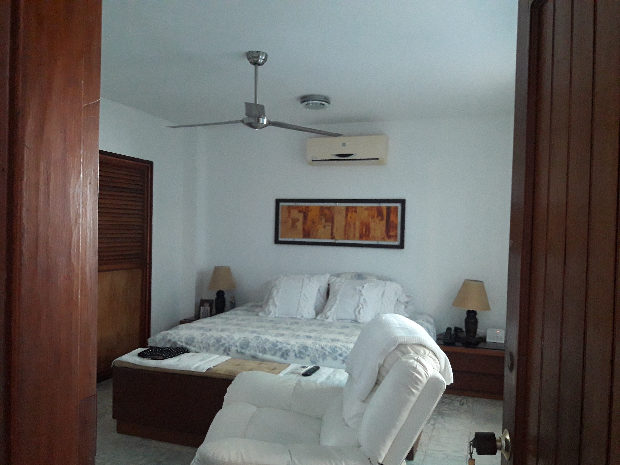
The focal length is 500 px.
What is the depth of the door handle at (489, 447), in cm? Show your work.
Edges: (469, 447), (510, 447)
Physical span ≈ 9.0 cm
Span in the image = 510 − 469 = 41 px
Depth = focal length × physical span / span in the image = 500 × 9.0 / 41 = 109.8 cm
